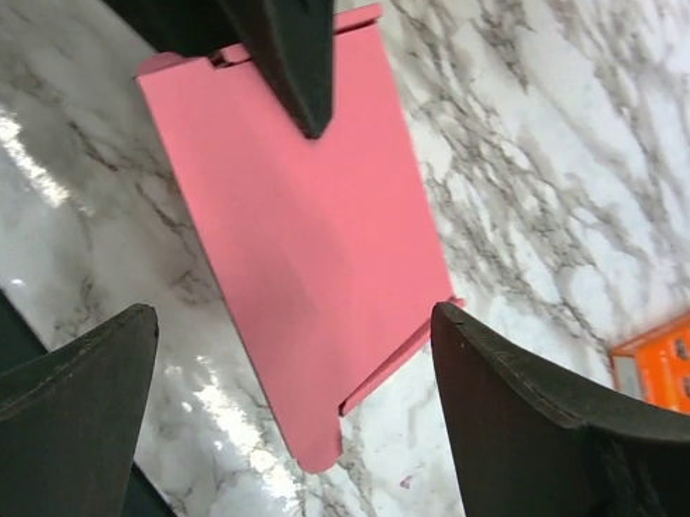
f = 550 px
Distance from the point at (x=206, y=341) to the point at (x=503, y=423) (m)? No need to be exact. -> 0.21
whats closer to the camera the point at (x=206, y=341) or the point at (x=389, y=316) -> point at (x=389, y=316)
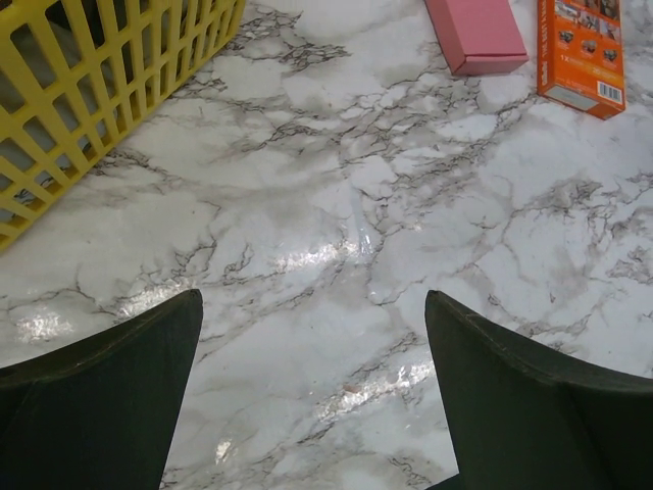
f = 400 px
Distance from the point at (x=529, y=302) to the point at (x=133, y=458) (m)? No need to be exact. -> 0.36
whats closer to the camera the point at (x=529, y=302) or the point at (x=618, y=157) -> point at (x=529, y=302)
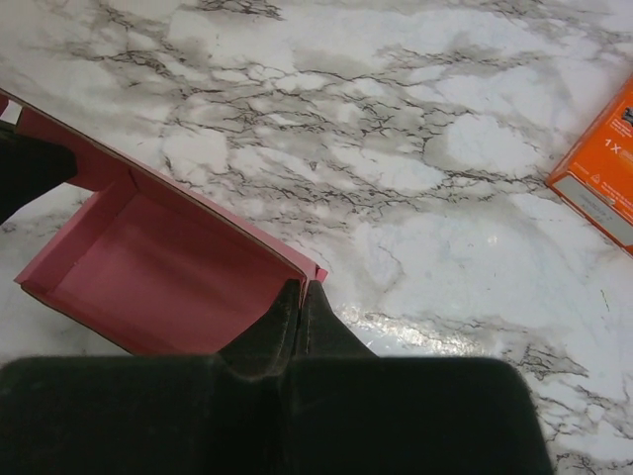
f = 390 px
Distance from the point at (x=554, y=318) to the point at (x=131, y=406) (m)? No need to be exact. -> 0.26
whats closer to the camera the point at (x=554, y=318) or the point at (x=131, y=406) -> point at (x=131, y=406)
